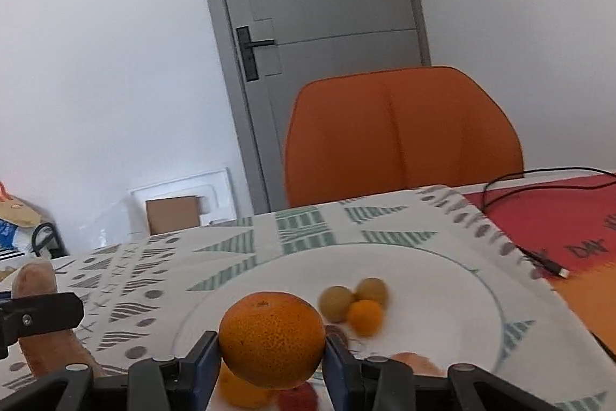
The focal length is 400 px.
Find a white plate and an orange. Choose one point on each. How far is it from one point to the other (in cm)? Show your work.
White plate: at (442, 316), depth ≈ 24.5 cm
Orange: at (269, 335), depth ≈ 12.3 cm
Gap across the image ≈ 11.4 cm
Depth gap = 24.5 - 12.3 = 12.2 cm
Total distance = √(gap across the image² + depth gap²) = √(11.4² + 12.2²) = 16.7 cm
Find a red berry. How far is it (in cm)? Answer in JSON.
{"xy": [299, 403], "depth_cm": 20.3}
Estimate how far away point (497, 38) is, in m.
0.950
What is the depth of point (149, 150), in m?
1.652
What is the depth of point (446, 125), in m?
0.707
